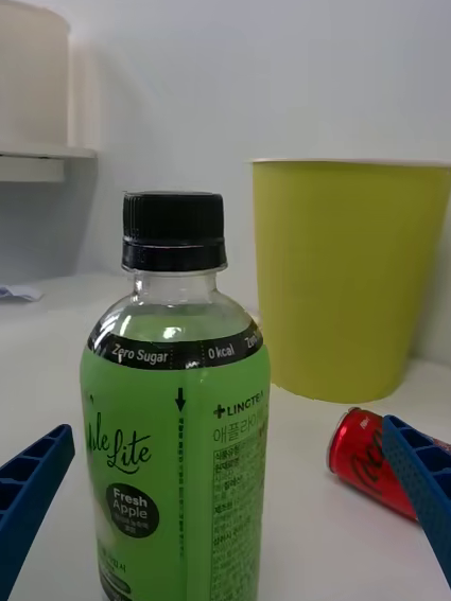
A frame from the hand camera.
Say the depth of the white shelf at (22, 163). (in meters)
0.87 m

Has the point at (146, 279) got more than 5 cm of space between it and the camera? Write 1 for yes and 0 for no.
1

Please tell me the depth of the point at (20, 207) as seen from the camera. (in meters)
1.13 m

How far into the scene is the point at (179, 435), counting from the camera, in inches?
5 in

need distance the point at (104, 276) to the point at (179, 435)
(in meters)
0.86 m

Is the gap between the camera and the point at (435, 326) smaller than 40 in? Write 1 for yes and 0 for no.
1

